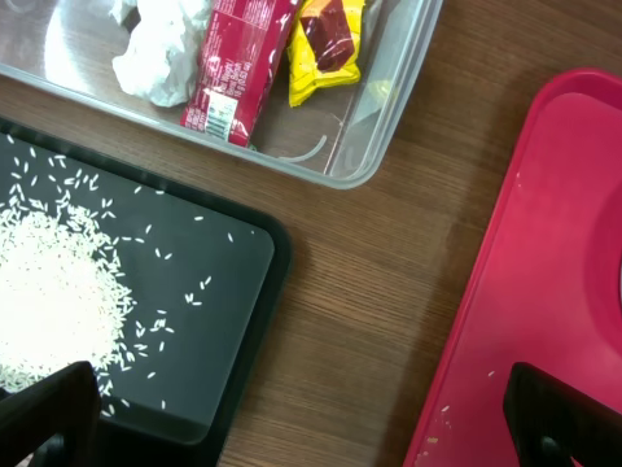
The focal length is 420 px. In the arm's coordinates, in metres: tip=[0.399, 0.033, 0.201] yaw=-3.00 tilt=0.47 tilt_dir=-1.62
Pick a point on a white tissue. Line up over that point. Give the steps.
White tissue: at (156, 69)
Going straight down, the gripper lands at: (275, 282)
Error right in the image ≈ -0.072 m
Error up in the image ≈ 0.126 m
Image right, in the arm's axes = (cos(yaw), sin(yaw)) = (cos(-3.00), sin(-3.00)) = (-0.990, -0.141)
Image up, in the arm's axes = (-sin(yaw), cos(yaw)) = (0.141, -0.990)
Move = error right × image right + error up × image up = -0.072 × (-0.990, -0.141) + 0.126 × (0.141, -0.990) = (0.089, -0.115) m
Target = tip + move = (0.399, 0.033) + (0.089, -0.115) = (0.488, -0.082) m
Length of the move = √(0.089² + (-0.115)²) = 0.145 m
Lined up already (within 0.02 m)? 0.145 ≥ 0.02, so no
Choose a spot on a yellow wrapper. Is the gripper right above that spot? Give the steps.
Yellow wrapper: at (323, 51)
Going straight down, the gripper lands at: (275, 282)
Error right in the image ≈ 0.026 m
Error up in the image ≈ 0.150 m
Image right, in the arm's axes = (cos(yaw), sin(yaw)) = (cos(-3.00), sin(-3.00)) = (-0.990, -0.141)
Image up, in the arm's axes = (-sin(yaw), cos(yaw)) = (0.141, -0.990)
Move = error right × image right + error up × image up = 0.026 × (-0.990, -0.141) + 0.150 × (0.141, -0.990) = (-0.005, -0.152) m
Target = tip + move = (0.399, 0.033) + (-0.005, -0.152) = (0.394, -0.119) m
Length of the move = √((-0.005)² + (-0.152)²) = 0.152 m
Lined up (within 0.02 m)? 0.152 ≥ 0.02, so no
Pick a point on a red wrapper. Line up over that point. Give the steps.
Red wrapper: at (250, 23)
Going straight down, the gripper lands at: (275, 282)
Error right in the image ≈ -0.019 m
Error up in the image ≈ 0.158 m
Image right, in the arm's axes = (cos(yaw), sin(yaw)) = (cos(-3.00), sin(-3.00)) = (-0.990, -0.141)
Image up, in the arm's axes = (-sin(yaw), cos(yaw)) = (0.141, -0.990)
Move = error right × image right + error up × image up = -0.019 × (-0.990, -0.141) + 0.158 × (0.141, -0.990) = (0.041, -0.154) m
Target = tip + move = (0.399, 0.033) + (0.041, -0.154) = (0.440, -0.121) m
Length of the move = √(0.041² + (-0.154)²) = 0.159 m
Lined up already (within 0.02 m)? 0.159 ≥ 0.02, so no
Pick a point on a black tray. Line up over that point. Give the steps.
Black tray: at (144, 439)
Going straight down, the gripper lands at: (275, 282)
Error right in the image ≈ -0.090 m
Error up in the image ≈ -0.110 m
Image right, in the arm's axes = (cos(yaw), sin(yaw)) = (cos(-3.00), sin(-3.00)) = (-0.990, -0.141)
Image up, in the arm's axes = (-sin(yaw), cos(yaw)) = (0.141, -0.990)
Move = error right × image right + error up × image up = -0.090 × (-0.990, -0.141) + (-0.110) × (0.141, -0.990) = (0.074, 0.122) m
Target = tip + move = (0.399, 0.033) + (0.074, 0.122) = (0.473, 0.155) m
Length of the move = √(0.074² + 0.122²) = 0.143 m
Lined up already (within 0.02 m)? 0.143 ≥ 0.02, so no
